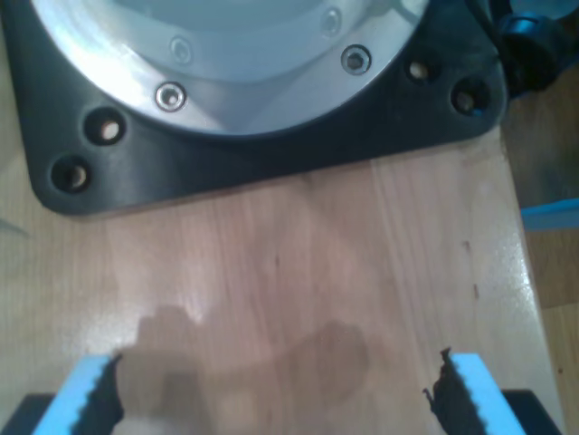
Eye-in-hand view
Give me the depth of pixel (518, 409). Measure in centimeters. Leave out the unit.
11.2

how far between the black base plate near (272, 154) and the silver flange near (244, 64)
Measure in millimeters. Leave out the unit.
42

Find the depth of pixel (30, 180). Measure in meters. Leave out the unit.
0.169

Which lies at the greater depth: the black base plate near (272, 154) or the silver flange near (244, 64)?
black base plate

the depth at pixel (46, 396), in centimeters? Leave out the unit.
11.6

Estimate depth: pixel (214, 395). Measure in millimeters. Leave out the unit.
172

